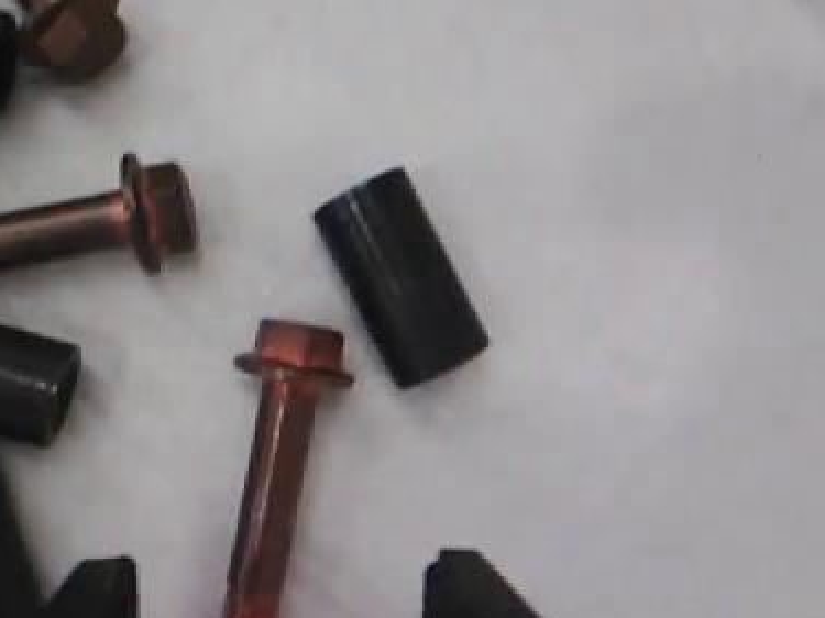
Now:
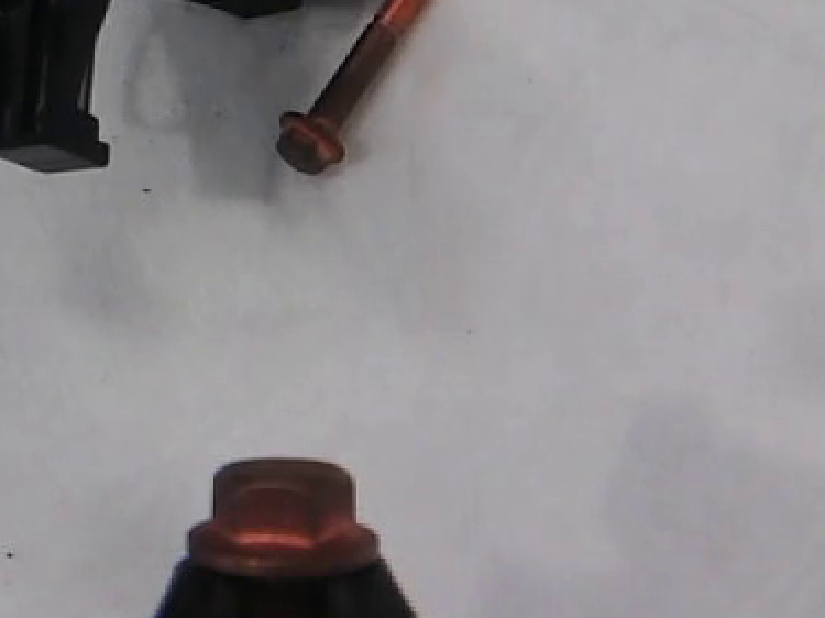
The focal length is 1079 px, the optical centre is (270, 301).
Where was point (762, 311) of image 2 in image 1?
out of view
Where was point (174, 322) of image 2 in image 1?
out of view
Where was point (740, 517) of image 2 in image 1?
out of view
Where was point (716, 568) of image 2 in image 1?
out of view
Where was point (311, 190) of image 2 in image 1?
out of view
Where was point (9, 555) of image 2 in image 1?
out of view
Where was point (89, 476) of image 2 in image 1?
out of view
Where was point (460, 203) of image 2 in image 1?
out of view
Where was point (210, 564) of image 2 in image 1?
on the gripper
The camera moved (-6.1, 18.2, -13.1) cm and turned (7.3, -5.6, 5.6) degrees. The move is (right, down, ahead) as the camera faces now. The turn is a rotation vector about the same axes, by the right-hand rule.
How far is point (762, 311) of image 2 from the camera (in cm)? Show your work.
In image 1: out of view, so can't triangulate
Depth ~ 29.3 cm
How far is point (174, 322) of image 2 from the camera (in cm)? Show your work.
In image 1: out of view, so can't triangulate
Depth ~ 30.2 cm
